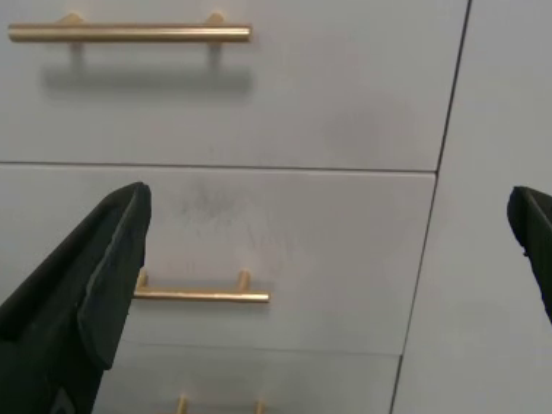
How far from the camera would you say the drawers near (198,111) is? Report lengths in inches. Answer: About 13.2 in.
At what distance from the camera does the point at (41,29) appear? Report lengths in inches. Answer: About 11.0 in.
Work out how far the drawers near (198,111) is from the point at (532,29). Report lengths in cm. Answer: About 21.9 cm.
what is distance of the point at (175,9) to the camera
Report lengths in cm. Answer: About 29.2 cm.
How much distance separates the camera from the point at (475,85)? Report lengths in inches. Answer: About 12.2 in.
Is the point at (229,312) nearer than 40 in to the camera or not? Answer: Yes.
